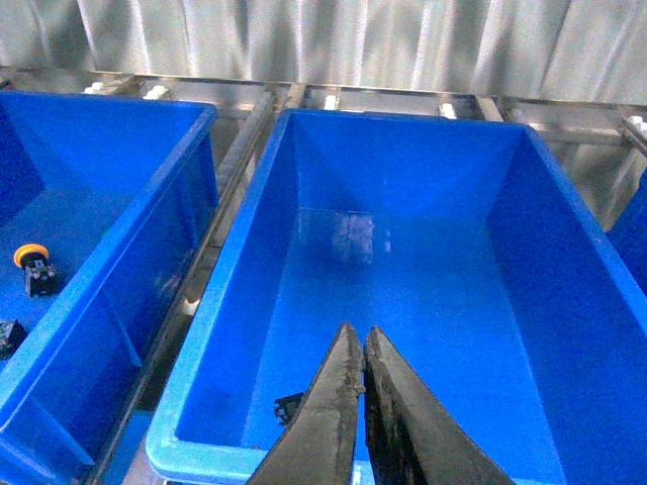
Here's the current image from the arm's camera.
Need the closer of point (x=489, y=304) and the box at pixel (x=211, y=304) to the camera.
The box at pixel (x=211, y=304)

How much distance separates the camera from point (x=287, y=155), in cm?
60.7 cm

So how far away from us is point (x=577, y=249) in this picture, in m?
0.418 m

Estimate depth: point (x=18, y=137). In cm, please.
68.1 cm

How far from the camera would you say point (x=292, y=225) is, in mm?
662 mm

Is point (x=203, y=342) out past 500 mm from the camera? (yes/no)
No

